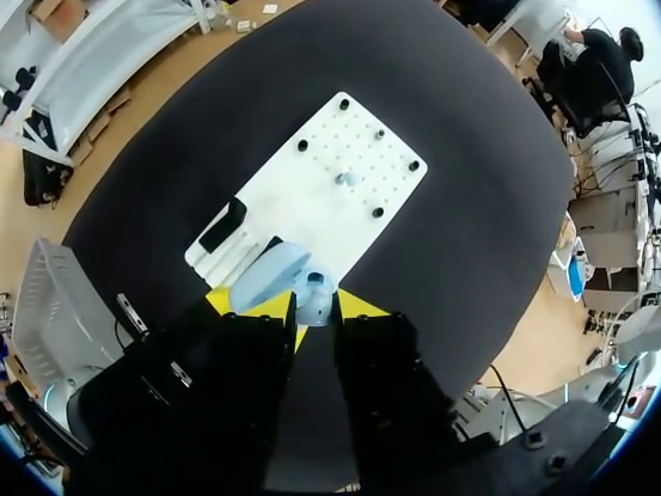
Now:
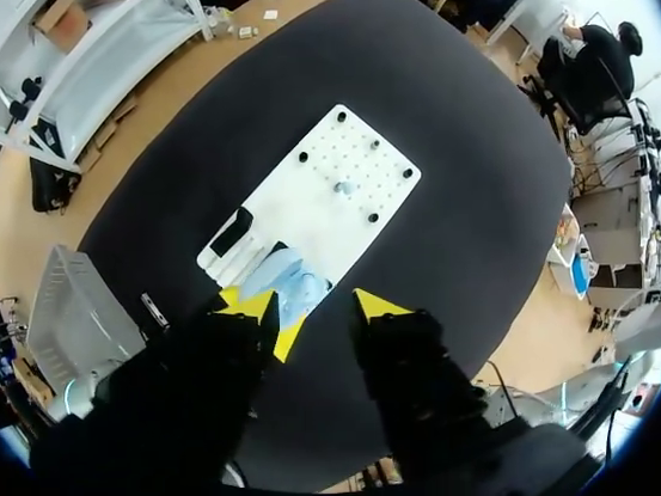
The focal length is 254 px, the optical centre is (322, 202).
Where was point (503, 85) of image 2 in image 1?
[507, 80]
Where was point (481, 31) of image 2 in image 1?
[481, 32]
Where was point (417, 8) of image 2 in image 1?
[421, 1]
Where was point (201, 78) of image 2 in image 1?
[196, 71]
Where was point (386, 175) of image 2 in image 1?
[391, 167]
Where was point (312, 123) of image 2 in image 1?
[312, 111]
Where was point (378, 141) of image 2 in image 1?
[382, 131]
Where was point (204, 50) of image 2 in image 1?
[201, 43]
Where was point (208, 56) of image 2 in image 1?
[204, 49]
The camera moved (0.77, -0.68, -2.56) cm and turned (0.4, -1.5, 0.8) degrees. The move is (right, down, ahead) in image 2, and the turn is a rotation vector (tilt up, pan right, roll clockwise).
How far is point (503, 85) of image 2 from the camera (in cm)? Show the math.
In image 1: (507, 80)
Lens distortion: too large to triangulate
Depth by eye: about 40.1 cm
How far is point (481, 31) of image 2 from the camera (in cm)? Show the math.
In image 1: (481, 32)
Lens distortion: too large to triangulate
Depth by eye: about 142.1 cm
